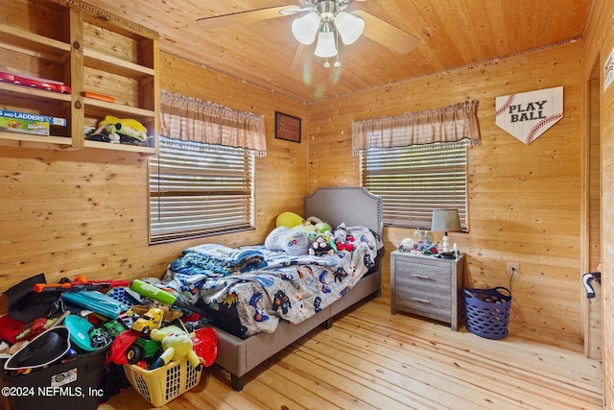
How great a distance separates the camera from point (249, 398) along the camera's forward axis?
1933 mm

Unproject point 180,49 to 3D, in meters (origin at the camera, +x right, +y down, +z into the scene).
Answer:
(-1.07, -1.32, 2.68)

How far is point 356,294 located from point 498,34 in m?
2.55

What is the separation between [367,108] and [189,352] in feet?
10.2

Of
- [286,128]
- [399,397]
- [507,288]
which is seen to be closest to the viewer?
[399,397]

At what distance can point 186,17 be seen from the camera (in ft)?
7.23

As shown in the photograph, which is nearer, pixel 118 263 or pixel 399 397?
pixel 399 397

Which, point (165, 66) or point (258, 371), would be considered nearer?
point (258, 371)

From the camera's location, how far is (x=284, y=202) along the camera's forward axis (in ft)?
13.0

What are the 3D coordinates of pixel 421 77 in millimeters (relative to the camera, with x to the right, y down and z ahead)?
(1215, -1353, 3330)

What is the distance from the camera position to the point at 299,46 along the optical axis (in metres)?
1.98

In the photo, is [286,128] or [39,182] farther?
[286,128]

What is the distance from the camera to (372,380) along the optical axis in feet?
6.88

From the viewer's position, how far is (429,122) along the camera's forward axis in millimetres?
3279

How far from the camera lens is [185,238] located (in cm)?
288

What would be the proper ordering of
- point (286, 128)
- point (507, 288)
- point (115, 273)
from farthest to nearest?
1. point (286, 128)
2. point (507, 288)
3. point (115, 273)

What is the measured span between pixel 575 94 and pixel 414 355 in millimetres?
2485

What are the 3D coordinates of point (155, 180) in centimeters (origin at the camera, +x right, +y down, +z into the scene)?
(-129, -21, 268)

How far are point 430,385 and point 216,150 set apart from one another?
270 centimetres

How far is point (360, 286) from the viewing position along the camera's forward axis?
10.7 feet

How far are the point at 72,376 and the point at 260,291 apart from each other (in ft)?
3.56

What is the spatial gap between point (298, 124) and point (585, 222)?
307 cm

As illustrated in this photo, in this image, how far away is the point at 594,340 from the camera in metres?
2.33
